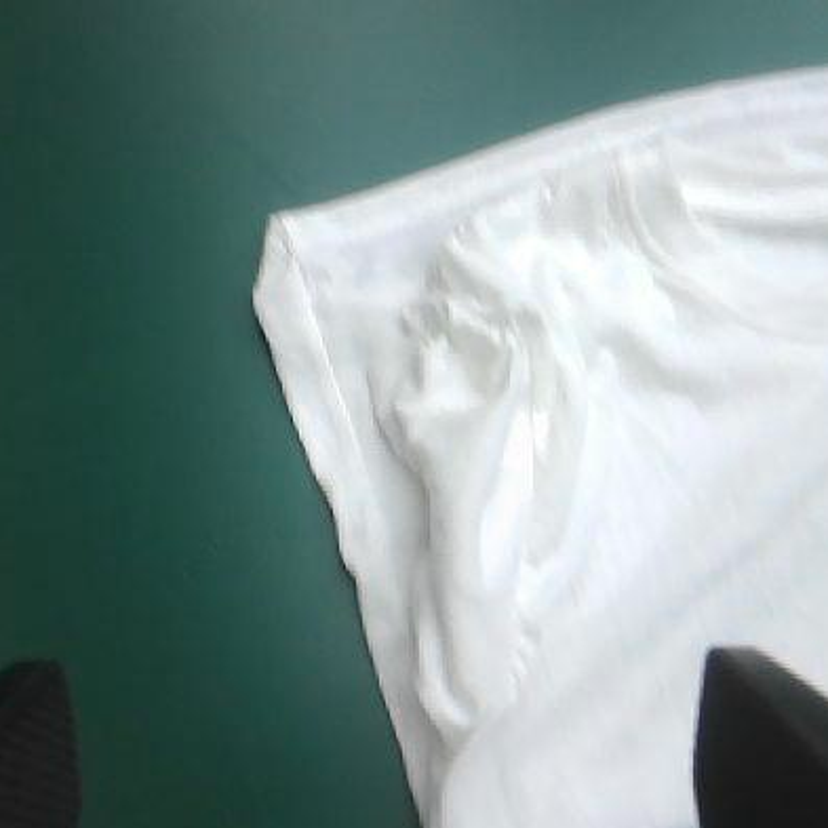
**The T-shirt located at x=702, y=422 sideways from the fingers: how far in centimeters? Tell me briefly.**
From here, 12.6 cm to the right.

**How much distance separates the camera from the T-shirt located at x=702, y=422 in centimeters? Tell me briefly.**
Close to 40.2 cm.

